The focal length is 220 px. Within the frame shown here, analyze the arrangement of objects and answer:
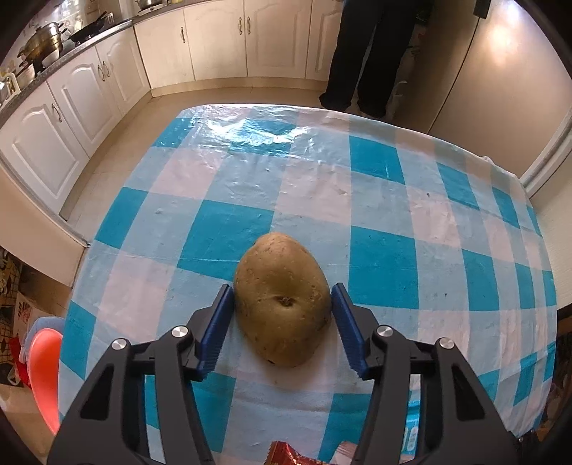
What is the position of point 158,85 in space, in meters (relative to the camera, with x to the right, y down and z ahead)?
(-0.987, -1.169, 1.221)

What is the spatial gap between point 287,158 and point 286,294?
0.405ft

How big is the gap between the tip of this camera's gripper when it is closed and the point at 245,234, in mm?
46

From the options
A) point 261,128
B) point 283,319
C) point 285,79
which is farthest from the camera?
point 285,79

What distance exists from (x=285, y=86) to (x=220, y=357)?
64.19 inches

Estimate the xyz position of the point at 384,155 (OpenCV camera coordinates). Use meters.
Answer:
(0.102, -0.080, 0.194)

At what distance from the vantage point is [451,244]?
0.15m

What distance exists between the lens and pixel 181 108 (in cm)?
118.8

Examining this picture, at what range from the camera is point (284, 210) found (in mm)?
156

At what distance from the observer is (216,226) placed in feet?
0.48

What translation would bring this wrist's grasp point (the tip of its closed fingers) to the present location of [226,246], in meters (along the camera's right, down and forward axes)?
(-0.038, -0.027, 0.011)

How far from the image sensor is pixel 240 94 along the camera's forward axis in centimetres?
125.5

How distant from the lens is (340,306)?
0.326 ft

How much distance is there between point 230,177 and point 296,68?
4.778 feet

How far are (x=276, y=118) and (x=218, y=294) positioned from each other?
0.630ft

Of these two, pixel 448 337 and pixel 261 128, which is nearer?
pixel 448 337

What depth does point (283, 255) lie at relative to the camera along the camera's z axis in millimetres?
112

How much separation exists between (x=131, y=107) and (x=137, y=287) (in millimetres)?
1694

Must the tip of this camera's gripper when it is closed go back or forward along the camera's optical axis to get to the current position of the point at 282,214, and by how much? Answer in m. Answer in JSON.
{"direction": "forward", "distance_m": 0.024}

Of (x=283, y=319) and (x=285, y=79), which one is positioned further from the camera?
(x=285, y=79)

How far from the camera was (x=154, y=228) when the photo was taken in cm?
14.5

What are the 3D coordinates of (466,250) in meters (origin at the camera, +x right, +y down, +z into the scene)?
(0.166, 0.015, 0.147)

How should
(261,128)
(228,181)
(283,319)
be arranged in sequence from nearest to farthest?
(283,319) < (228,181) < (261,128)

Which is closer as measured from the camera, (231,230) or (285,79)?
(231,230)

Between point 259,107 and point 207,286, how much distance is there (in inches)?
8.04

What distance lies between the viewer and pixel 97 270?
4.89 inches

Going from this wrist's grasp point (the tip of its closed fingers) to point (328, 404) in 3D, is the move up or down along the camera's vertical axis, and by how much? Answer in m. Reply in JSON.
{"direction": "down", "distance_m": 0.063}
